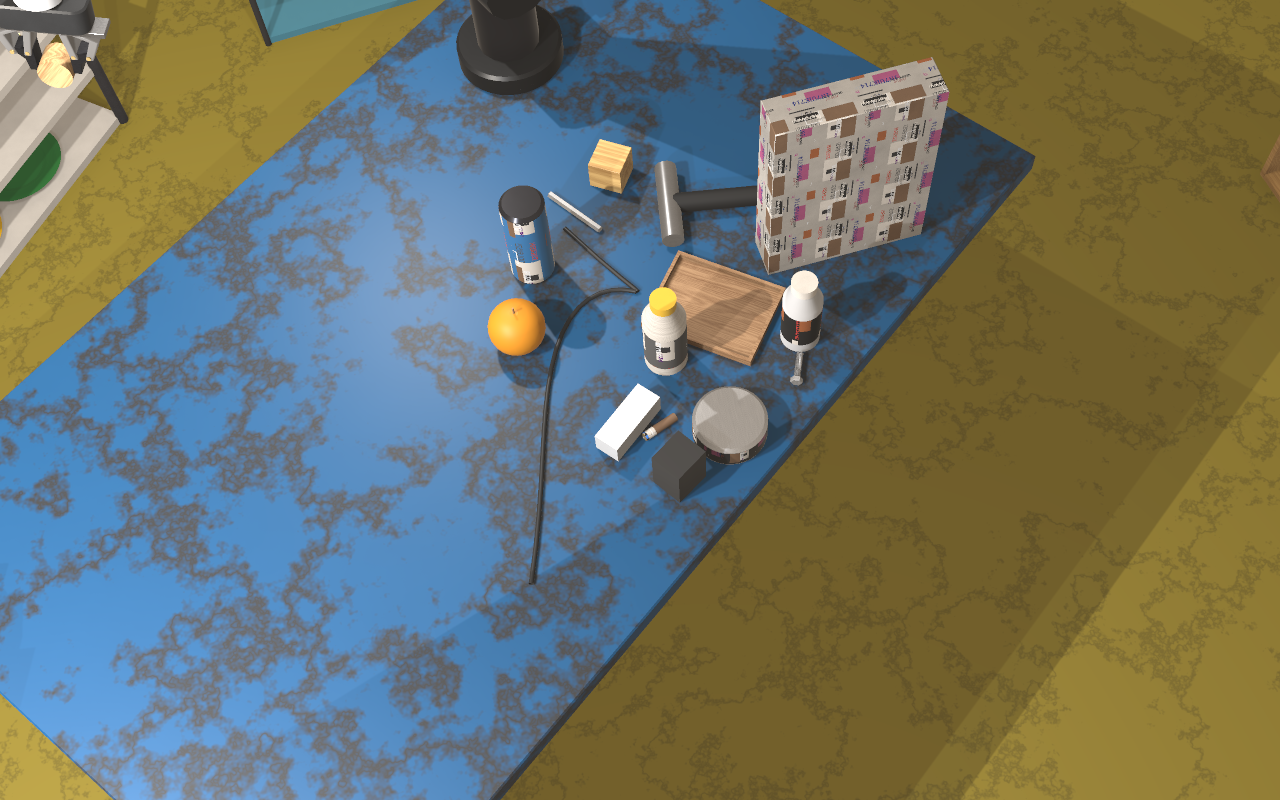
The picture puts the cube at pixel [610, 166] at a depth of 1.90 meters.
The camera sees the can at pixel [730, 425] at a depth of 1.73 meters.
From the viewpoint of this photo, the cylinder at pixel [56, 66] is 1.55 meters away.
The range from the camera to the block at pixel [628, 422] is 1.74 meters.
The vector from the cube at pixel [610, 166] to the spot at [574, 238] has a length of 0.10 meters.
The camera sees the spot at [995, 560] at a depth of 2.54 meters.
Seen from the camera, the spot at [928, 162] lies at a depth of 1.75 meters.
